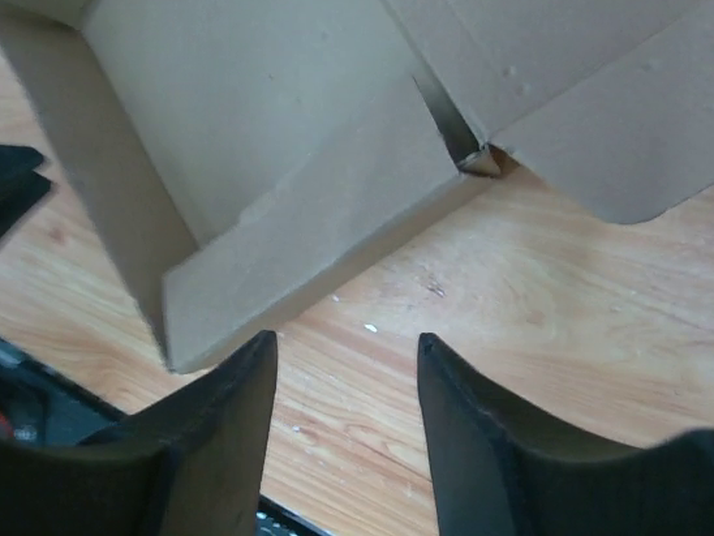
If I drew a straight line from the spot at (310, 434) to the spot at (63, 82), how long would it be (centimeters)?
About 26.9cm.
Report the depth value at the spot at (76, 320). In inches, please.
About 15.5in.
